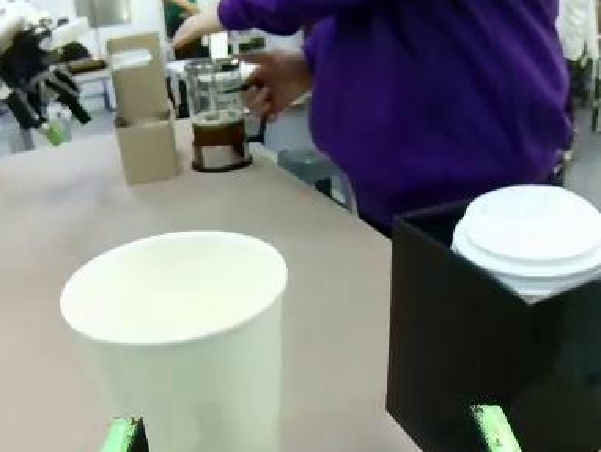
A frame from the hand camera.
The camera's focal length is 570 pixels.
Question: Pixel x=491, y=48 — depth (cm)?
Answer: 58.6 centimeters

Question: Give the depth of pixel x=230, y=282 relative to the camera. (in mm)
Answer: 242 millimeters

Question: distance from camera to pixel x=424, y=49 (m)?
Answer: 0.612 meters

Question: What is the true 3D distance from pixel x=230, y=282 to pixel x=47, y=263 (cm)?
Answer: 46.0 centimeters

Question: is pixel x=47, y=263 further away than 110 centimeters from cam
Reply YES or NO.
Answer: NO

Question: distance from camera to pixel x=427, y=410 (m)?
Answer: 0.321 meters

